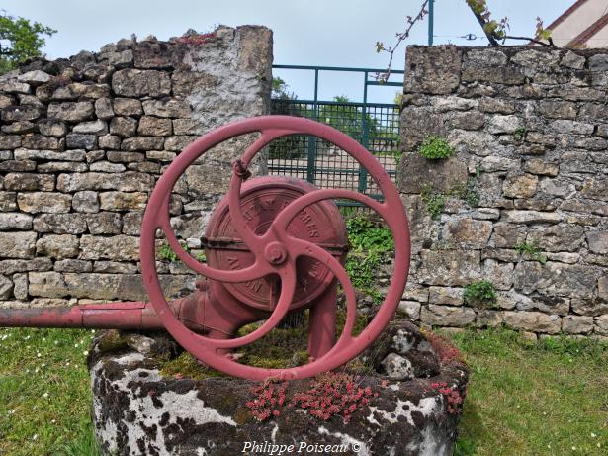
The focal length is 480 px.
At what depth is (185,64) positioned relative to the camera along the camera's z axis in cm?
406

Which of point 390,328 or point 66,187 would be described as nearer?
point 390,328

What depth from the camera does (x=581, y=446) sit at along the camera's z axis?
2.68m

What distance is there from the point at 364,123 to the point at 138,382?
3.61 metres

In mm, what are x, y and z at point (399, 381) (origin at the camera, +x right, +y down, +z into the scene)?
(403, 644, 2004)

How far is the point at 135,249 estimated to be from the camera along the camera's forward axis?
4.23 meters

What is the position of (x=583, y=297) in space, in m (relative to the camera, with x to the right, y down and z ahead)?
(2.40, 0.59, 4.09)

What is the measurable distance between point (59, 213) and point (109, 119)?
0.94 meters

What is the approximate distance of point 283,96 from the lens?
513 cm

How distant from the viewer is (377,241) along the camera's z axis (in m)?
4.39

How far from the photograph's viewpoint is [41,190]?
4154 millimetres

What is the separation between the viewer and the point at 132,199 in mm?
4166

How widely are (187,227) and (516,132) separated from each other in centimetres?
292

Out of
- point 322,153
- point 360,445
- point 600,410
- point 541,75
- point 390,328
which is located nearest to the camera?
point 360,445

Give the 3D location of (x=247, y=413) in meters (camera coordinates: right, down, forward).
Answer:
(-0.21, 0.70, 1.79)

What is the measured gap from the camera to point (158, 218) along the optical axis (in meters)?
1.95

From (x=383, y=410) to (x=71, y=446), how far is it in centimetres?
162

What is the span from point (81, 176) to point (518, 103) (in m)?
3.78

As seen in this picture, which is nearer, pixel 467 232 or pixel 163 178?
pixel 163 178

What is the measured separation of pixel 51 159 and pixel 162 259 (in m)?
1.28

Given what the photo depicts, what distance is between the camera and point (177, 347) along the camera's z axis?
2406mm

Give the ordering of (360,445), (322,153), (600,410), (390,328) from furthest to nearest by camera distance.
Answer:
1. (322,153)
2. (600,410)
3. (390,328)
4. (360,445)

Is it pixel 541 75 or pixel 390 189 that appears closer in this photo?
pixel 390 189
